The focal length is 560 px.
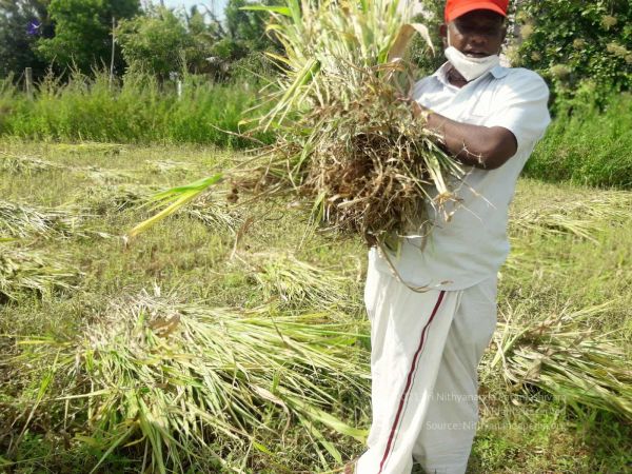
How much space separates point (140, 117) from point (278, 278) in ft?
21.2

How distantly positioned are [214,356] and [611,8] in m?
9.06

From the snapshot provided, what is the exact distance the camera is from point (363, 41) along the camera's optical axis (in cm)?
157

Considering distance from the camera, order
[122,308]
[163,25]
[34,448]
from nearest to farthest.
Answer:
1. [34,448]
2. [122,308]
3. [163,25]

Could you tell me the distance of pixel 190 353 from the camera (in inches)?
89.4

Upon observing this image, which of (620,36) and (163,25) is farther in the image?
(163,25)

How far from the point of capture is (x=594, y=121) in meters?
7.45

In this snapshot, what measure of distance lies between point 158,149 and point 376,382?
279 inches

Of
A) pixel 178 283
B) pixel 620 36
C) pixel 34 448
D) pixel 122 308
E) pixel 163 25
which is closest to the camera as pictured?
pixel 34 448

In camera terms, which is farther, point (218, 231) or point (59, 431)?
point (218, 231)

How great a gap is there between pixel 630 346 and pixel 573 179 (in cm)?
496

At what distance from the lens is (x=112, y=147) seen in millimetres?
7797

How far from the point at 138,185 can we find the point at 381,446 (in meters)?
4.17

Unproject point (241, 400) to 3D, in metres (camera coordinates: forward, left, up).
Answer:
(2.19, 0.29, -0.65)

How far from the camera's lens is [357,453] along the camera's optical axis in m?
2.05

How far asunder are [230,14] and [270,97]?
2459 cm

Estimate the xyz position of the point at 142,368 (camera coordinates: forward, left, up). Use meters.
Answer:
(2.16, 0.67, -0.51)

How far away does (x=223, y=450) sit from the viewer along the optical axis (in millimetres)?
2020

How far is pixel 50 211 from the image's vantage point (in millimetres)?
4266

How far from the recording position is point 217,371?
7.25 feet

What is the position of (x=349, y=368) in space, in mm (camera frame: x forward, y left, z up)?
(2336, -139, -551)

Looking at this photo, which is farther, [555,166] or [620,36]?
[620,36]

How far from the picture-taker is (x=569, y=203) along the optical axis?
17.3 feet
